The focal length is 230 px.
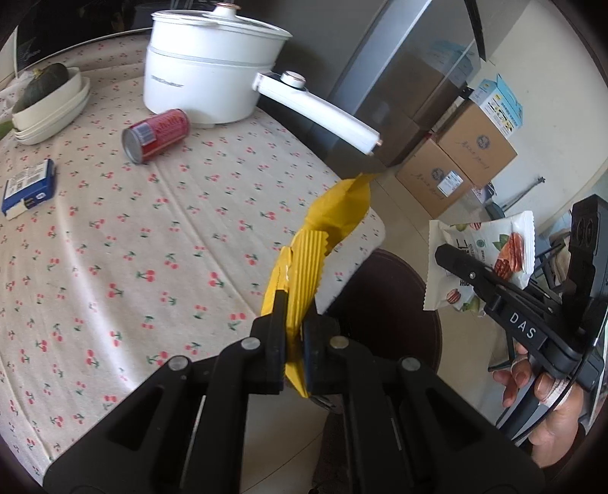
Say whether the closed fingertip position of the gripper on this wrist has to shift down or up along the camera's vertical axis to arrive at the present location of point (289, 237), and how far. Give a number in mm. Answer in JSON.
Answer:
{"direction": "up", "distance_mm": 37}

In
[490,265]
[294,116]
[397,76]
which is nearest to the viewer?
[490,265]

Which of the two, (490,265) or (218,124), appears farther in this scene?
(218,124)

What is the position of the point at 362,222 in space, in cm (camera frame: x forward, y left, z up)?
(33.5, -10.1, 2.5)

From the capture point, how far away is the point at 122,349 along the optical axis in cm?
13.6

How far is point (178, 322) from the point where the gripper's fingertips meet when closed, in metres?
0.11

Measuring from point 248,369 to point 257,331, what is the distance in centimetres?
1.8

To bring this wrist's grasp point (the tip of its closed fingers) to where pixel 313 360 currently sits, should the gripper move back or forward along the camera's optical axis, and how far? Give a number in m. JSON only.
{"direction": "back", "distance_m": 0.062}

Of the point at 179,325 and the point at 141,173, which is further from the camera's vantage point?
the point at 141,173

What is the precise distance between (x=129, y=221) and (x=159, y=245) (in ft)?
0.15

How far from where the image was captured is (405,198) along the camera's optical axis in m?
1.05

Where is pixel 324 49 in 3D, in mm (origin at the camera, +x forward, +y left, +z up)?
(375, -66, 406)

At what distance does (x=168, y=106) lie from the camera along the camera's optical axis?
0.27 m

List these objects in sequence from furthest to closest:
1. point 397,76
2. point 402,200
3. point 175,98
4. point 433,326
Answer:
point 402,200, point 397,76, point 433,326, point 175,98

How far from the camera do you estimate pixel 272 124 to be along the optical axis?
403mm

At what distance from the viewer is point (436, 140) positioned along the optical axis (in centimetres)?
91.7

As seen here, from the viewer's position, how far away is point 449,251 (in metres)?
0.15

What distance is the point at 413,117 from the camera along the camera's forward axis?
0.66 metres

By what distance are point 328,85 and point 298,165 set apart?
0.758 feet

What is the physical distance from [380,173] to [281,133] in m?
0.78

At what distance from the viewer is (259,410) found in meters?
0.40

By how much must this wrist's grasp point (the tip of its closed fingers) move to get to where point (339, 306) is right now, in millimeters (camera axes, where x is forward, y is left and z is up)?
(382, -103, -117)

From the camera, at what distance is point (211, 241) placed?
0.23 metres

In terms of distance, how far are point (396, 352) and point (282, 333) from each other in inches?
16.57

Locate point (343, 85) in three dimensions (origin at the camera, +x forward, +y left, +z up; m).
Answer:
(0.397, -0.101, 0.315)

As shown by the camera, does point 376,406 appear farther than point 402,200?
No

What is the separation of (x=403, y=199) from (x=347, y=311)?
0.76m
